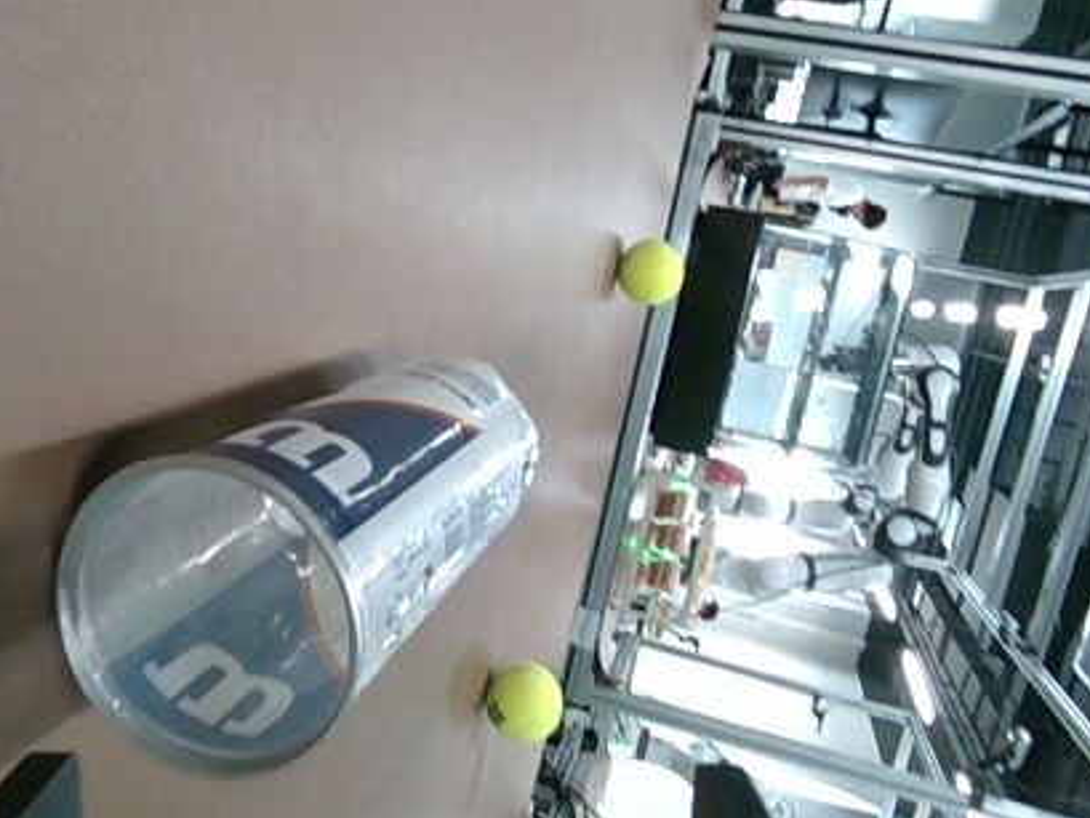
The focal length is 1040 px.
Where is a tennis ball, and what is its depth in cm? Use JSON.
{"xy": [526, 696], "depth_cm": 88.5}
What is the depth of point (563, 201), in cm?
71.3
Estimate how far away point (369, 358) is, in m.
0.41
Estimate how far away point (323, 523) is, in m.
0.24
